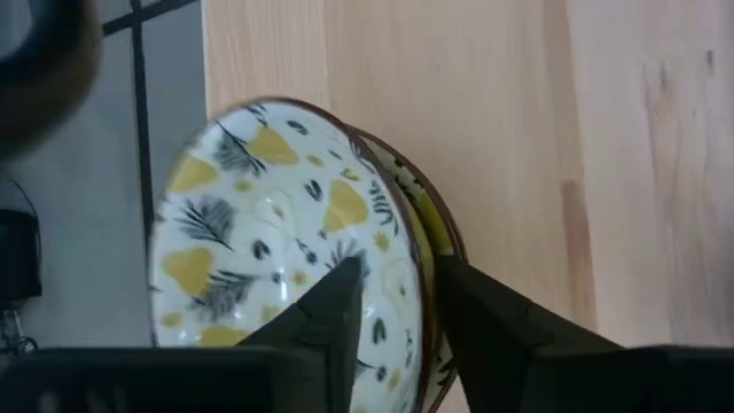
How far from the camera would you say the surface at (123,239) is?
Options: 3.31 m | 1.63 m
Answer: 1.63 m
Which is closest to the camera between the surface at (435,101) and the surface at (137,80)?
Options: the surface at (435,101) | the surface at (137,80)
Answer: the surface at (435,101)
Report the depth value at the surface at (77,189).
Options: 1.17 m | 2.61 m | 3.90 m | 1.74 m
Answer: 1.74 m
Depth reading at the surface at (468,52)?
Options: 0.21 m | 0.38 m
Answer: 0.21 m
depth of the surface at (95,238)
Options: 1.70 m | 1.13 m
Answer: 1.70 m
